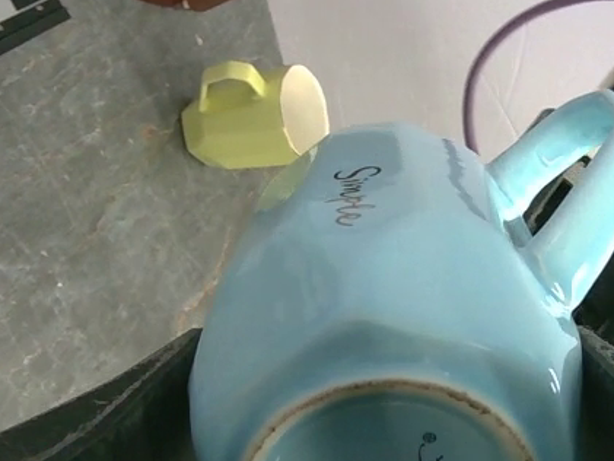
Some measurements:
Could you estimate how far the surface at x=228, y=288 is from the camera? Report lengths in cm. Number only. 11.6
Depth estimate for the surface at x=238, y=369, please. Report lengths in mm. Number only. 96
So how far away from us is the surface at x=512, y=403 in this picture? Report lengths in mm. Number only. 86
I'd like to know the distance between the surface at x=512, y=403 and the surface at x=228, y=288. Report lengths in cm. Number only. 5.4
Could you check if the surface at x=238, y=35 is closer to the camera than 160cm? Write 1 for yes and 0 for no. 1
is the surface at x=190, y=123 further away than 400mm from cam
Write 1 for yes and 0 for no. 1
